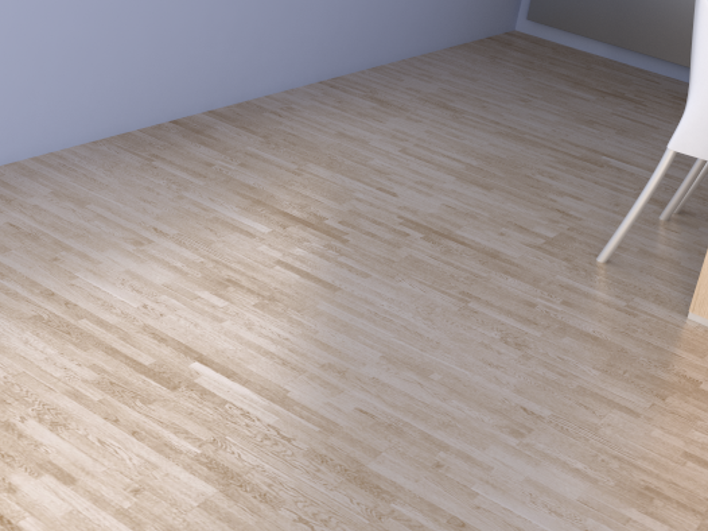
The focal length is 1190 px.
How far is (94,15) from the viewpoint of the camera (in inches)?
132

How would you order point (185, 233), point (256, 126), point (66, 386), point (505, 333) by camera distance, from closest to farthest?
point (66, 386)
point (505, 333)
point (185, 233)
point (256, 126)

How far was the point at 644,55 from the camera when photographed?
542cm

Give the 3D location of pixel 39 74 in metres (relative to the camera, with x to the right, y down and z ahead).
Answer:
(-0.88, -0.53, 3.26)

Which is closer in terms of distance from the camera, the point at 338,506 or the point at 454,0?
the point at 338,506

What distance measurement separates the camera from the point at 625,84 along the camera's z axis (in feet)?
16.9

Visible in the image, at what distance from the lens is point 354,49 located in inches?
181

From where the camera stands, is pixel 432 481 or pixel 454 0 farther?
pixel 454 0

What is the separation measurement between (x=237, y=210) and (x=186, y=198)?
0.15 meters

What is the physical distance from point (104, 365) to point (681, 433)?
1.23 m

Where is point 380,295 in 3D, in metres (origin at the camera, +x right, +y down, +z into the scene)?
(0.06, 0.07, 2.95)

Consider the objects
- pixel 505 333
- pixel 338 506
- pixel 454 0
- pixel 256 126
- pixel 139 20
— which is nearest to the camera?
pixel 338 506

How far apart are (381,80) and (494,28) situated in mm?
1142

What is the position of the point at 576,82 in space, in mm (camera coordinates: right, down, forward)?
(936, -769, 5040)

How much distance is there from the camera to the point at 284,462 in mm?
2260

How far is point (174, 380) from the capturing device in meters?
2.45

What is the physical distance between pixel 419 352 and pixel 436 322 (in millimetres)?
164

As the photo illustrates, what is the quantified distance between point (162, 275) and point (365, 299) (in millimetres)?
495

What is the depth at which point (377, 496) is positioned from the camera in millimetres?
2218

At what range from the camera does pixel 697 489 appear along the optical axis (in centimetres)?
242

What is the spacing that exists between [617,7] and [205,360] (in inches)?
136

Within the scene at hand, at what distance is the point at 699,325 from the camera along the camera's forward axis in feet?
10.2
